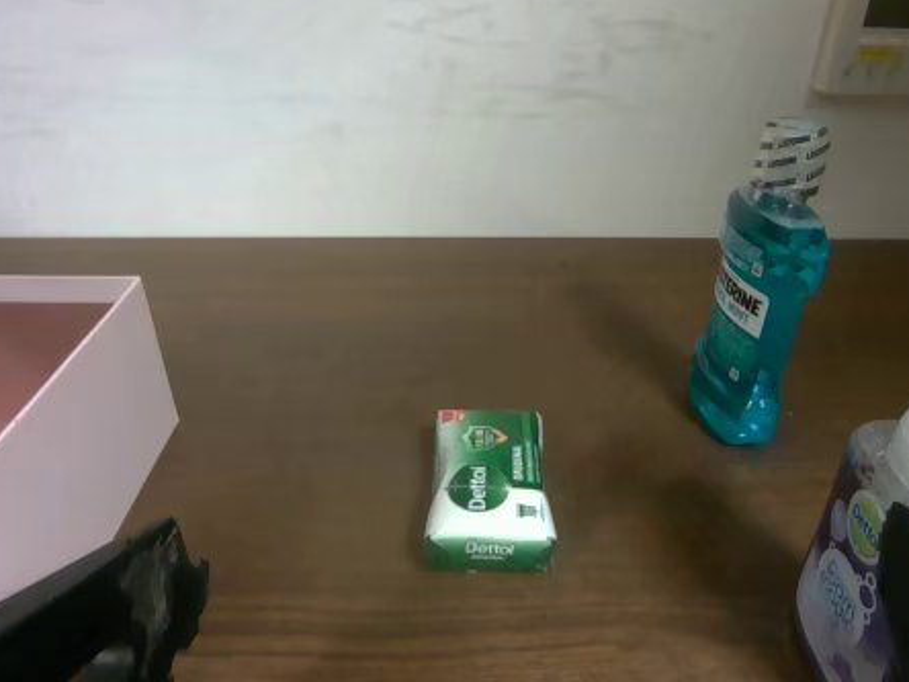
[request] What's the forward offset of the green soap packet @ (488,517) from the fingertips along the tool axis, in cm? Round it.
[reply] Around 15 centimeters to go.
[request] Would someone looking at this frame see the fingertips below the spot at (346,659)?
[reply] No.
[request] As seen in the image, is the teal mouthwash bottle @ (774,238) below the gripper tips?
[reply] No.
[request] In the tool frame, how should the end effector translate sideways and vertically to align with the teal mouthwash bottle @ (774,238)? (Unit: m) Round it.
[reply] It's 0.13 meters right and 0.03 meters down.
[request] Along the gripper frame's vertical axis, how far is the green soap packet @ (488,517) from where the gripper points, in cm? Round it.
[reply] It's 13 centimeters down.
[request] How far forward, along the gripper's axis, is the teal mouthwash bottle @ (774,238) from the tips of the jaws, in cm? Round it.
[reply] About 24 centimeters, forward only.
